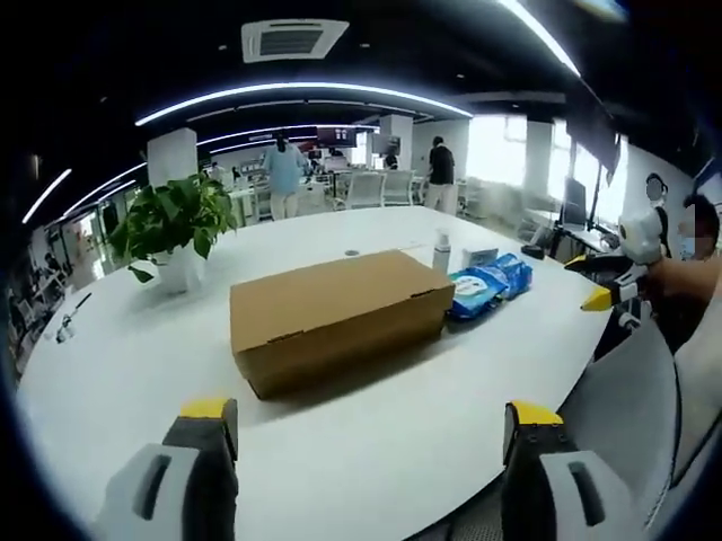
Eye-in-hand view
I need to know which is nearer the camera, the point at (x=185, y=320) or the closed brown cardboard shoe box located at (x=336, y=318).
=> the closed brown cardboard shoe box located at (x=336, y=318)
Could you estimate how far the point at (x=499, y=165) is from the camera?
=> ~386.4 cm
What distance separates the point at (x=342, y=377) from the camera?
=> ~29.8 cm
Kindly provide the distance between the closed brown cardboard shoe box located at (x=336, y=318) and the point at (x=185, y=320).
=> ~37.3 cm
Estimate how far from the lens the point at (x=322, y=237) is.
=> ~78.9 cm
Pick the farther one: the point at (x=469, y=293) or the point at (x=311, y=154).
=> the point at (x=311, y=154)
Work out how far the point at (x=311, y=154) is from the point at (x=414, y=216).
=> ~572.8 cm
